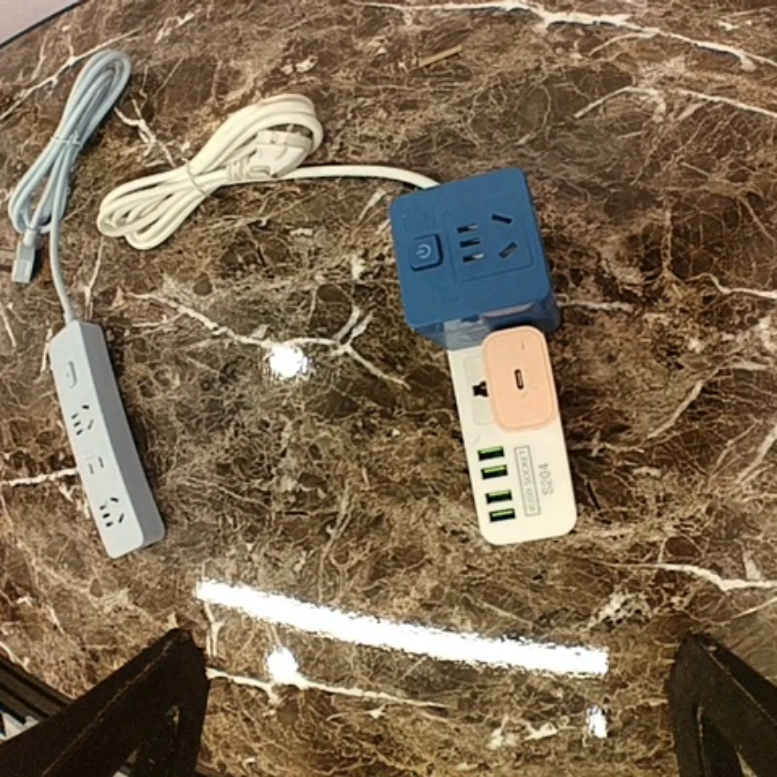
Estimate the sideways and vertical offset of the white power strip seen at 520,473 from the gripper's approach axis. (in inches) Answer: right 1.5in, down 2.5in
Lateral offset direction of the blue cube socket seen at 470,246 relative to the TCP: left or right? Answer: right
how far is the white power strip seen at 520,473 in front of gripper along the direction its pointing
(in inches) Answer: about 6.3in
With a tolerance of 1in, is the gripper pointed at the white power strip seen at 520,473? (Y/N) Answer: N
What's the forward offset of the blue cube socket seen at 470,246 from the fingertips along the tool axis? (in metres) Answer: about 0.156m
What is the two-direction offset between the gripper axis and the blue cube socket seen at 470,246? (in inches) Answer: right 0.5in, up 1.8in
